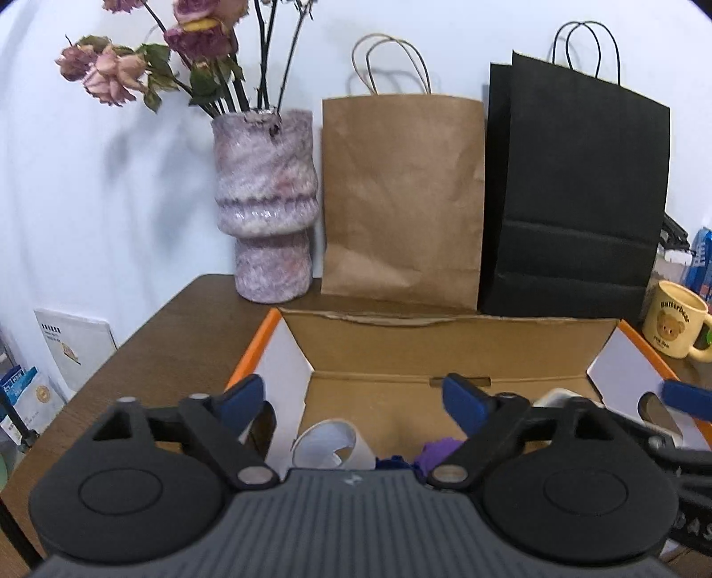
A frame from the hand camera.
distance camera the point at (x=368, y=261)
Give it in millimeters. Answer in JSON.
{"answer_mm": 426}
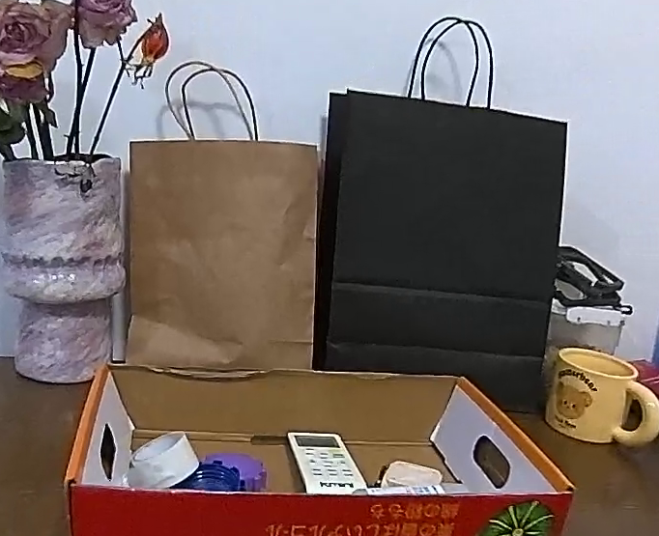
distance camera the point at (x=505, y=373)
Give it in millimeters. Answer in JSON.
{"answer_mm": 787}
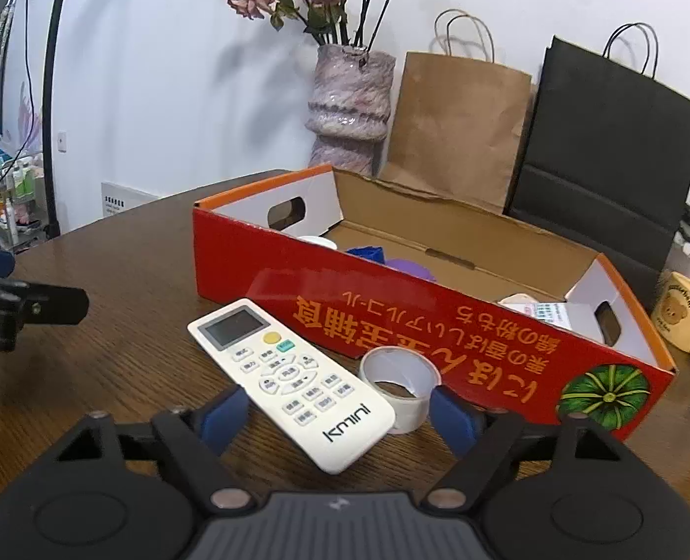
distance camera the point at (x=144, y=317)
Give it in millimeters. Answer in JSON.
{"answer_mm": 229}
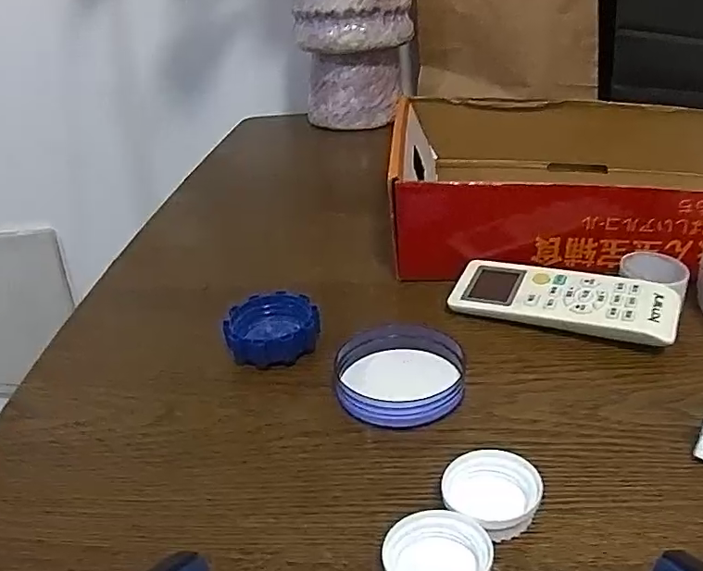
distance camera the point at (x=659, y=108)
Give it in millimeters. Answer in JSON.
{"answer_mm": 584}
